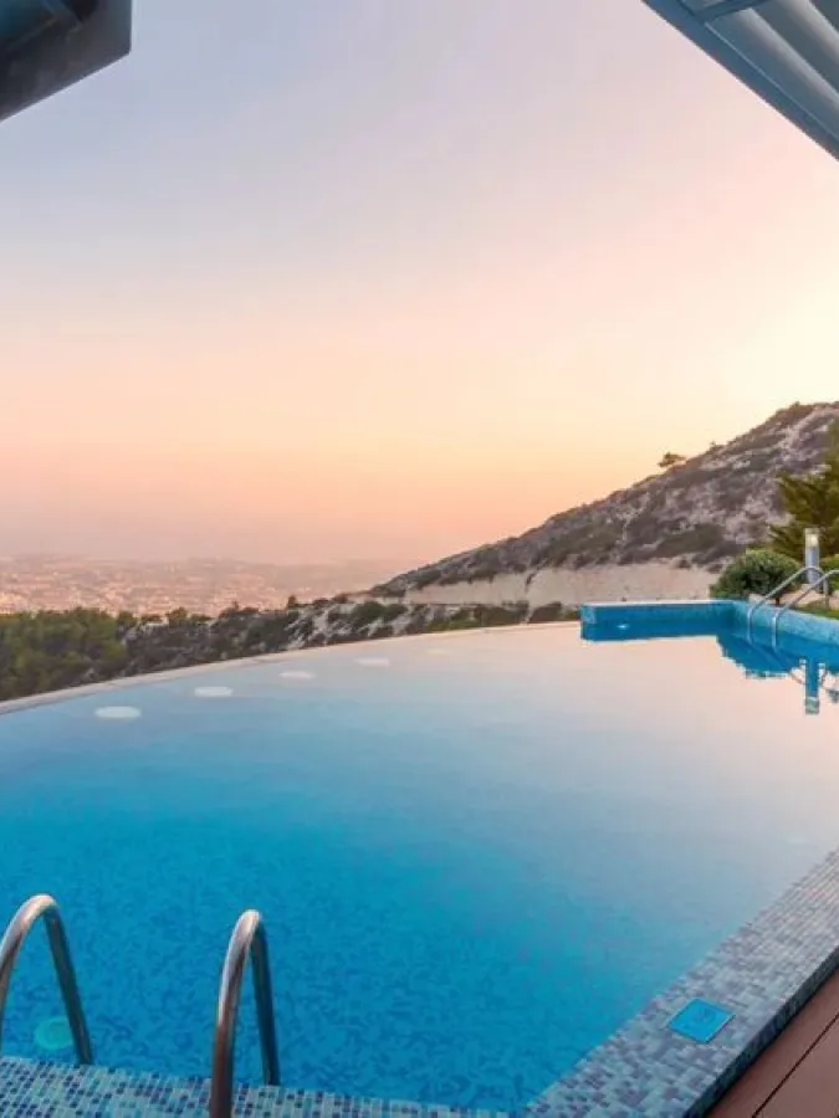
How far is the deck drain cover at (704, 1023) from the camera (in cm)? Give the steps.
Endpoints: (716, 1003), (683, 1038)
Actual size: about 10.8 cm
Size in the image = sqrt((716 - 683)^2 + (1038 - 1003)^2) = 48 px
Focal length: about 910 px
Depth = focal length * actual size / size in the image = 910 * 10.8 / 48 = 204.8 cm
